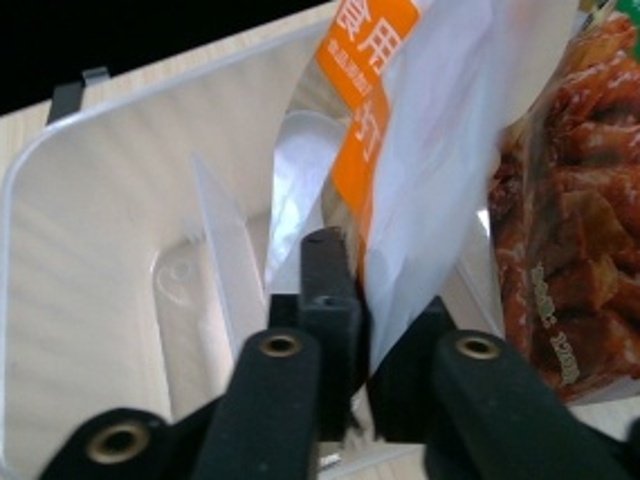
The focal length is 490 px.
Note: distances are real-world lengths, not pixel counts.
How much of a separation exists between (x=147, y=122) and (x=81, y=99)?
0.166 m

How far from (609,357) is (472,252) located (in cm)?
9.7

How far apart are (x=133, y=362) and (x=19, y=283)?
7.3 centimetres

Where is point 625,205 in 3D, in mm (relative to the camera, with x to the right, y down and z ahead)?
(84, -10, 136)

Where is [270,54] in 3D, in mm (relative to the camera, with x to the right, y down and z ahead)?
(-19, -71, 184)

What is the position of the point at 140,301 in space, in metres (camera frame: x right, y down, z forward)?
(-0.089, 0.031, 0.239)

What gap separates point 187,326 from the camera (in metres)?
0.236

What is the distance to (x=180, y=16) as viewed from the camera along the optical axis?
79.4cm

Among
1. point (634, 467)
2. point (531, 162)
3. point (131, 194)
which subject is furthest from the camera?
point (131, 194)

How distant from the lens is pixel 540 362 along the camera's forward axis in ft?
0.545

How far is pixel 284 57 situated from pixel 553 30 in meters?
0.115

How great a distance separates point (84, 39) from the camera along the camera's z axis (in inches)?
30.61

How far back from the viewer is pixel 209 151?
0.213 meters

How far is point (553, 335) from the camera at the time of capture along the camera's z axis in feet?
0.527

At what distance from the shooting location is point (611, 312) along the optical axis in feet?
0.448

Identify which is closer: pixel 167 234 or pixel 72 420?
pixel 72 420

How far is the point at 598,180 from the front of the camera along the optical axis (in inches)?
5.86

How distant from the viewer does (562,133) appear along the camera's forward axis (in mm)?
174

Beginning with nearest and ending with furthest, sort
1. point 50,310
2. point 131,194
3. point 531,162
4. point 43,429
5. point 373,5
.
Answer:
point 373,5 < point 43,429 < point 50,310 < point 531,162 < point 131,194

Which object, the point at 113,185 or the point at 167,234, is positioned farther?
the point at 167,234

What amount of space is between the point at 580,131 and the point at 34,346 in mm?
193

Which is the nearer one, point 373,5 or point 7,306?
point 373,5

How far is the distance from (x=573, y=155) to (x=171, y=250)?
18.7cm
